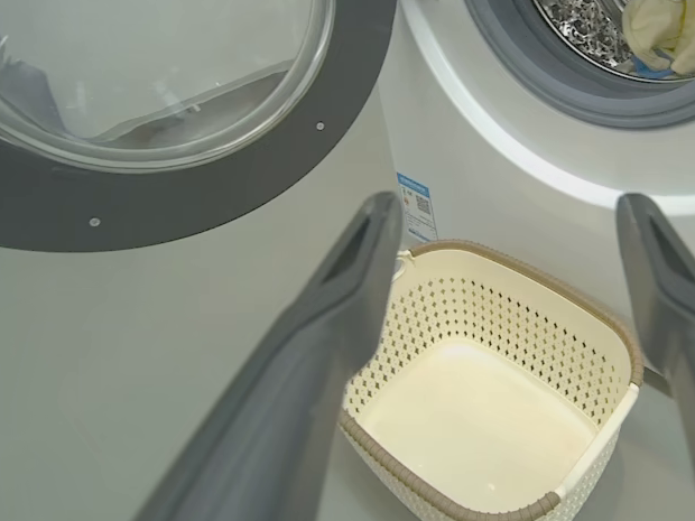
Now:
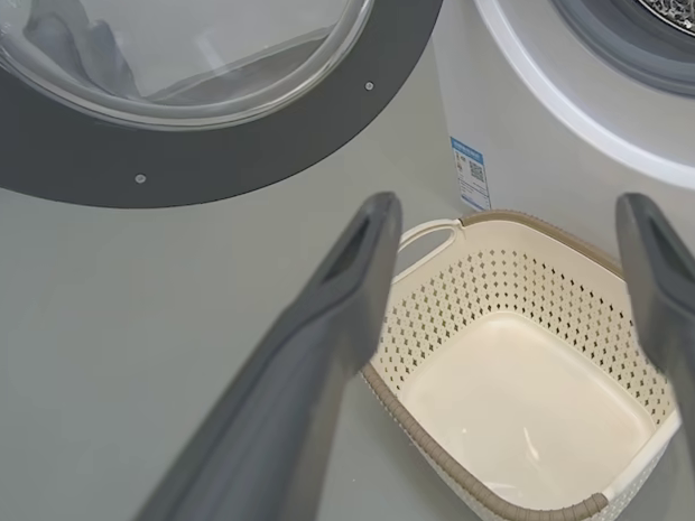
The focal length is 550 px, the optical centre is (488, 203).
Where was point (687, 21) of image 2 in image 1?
[612, 60]
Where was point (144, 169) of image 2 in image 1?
[103, 211]
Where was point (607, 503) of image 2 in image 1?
[559, 500]
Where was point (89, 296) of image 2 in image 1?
[27, 346]
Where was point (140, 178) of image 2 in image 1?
[96, 221]
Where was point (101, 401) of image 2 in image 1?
[46, 452]
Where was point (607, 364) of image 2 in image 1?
[554, 380]
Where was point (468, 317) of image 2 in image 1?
[419, 346]
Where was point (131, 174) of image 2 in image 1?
[89, 216]
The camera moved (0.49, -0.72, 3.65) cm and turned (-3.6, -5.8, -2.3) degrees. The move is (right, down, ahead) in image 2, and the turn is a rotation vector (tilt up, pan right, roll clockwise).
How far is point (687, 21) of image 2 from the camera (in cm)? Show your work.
Same point in image 1: (612, 60)
Lens distortion: small
Without the rotation = (612, 60) rotated by (3.6, 5.8, 2.3) degrees = (682, 24)
Parallax in x = 682 - 687 = -5 px, too small to triangulate
Depth by eye: about 52.7 cm
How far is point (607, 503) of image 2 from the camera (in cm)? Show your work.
Same point in image 1: (559, 500)
Lens distortion: small
Without the rotation = (559, 500) rotated by (3.6, 5.8, 2.3) degrees = (602, 465)
Parallax in y = 465 - 503 = -38 px
Pixels from centre = 465 - 203 = 262 px
Depth = (focal length * move down - pixels from centre * move ahead) / parallax = (550 * (-0.72) - 262 * 3.65) / (-38) = (-396 - 956.3) / (-38) = -1352.3 / (-38) = 35.6 cm
